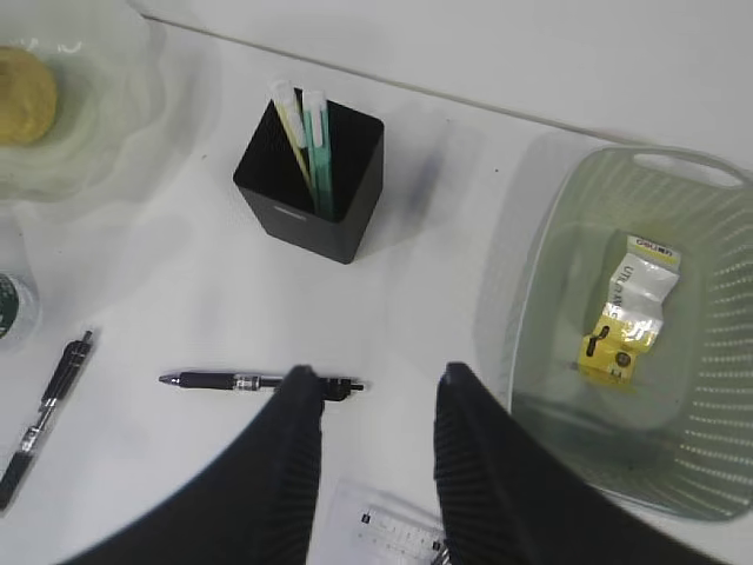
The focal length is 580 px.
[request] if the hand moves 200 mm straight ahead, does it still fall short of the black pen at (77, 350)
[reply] yes
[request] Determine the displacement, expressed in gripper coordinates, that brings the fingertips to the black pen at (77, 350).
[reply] 212 mm left, 163 mm down, 267 mm forward
